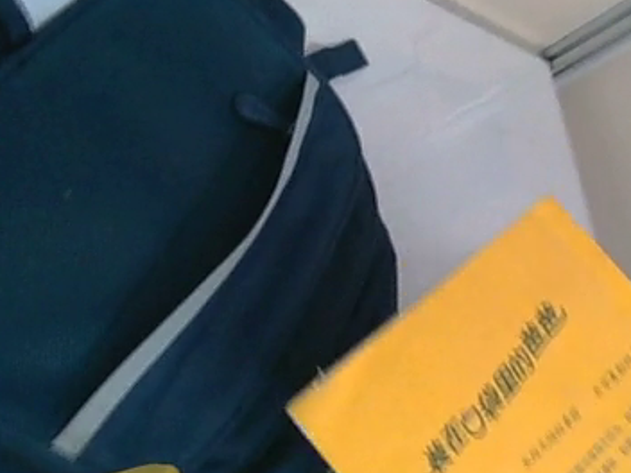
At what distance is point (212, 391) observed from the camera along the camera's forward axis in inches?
11.58

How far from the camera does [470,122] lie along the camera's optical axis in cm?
65.2

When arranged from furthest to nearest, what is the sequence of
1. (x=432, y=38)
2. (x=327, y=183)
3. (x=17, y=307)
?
(x=432, y=38) → (x=327, y=183) → (x=17, y=307)

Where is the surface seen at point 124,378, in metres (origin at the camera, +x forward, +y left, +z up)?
(0.269, 0.069, -0.052)

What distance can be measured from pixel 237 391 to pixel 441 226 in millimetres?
309

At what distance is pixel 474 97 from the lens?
672 mm

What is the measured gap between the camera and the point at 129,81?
30.1cm

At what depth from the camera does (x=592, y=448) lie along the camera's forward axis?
25.6 cm

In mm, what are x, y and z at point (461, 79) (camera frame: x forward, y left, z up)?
(669, -141, 152)

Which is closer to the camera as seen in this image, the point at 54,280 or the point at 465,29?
the point at 54,280

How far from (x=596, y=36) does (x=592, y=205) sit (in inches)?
7.95

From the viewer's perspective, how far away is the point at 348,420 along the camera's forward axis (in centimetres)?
25.7

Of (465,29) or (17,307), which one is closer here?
(17,307)

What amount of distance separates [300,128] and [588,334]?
0.170 metres

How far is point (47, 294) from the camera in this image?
0.256 m

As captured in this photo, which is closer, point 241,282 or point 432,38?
point 241,282

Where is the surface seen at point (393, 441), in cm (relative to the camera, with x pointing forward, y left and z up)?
(25.4, -2.8, -7.4)

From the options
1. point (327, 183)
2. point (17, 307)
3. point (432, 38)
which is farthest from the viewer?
point (432, 38)

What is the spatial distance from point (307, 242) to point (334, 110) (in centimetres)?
8.4

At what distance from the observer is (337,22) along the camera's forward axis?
0.576 meters

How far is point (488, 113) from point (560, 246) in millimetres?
424

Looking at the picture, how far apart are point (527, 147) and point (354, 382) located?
512mm

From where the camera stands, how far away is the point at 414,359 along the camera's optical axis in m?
0.265
